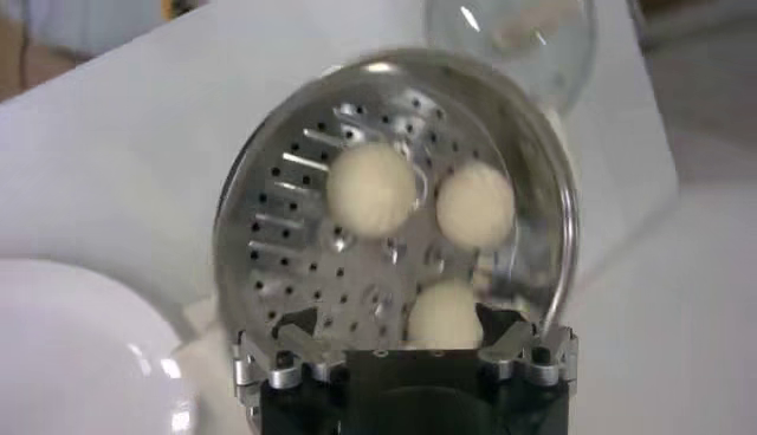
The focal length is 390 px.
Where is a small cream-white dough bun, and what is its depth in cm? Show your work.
Pixel: (371, 177)
Endpoints: (371, 143), (371, 237)
Apparent span = 237 − 143 = 94 px
True span ≈ 7.3 cm
Depth = focal length × true span ÷ apparent span = 390 × 7.3 ÷ 94 = 30.3 cm
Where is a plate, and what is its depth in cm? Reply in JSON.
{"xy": [92, 381], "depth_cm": 40.0}
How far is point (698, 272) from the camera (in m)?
0.56
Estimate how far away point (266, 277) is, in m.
0.32
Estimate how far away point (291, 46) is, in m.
0.44
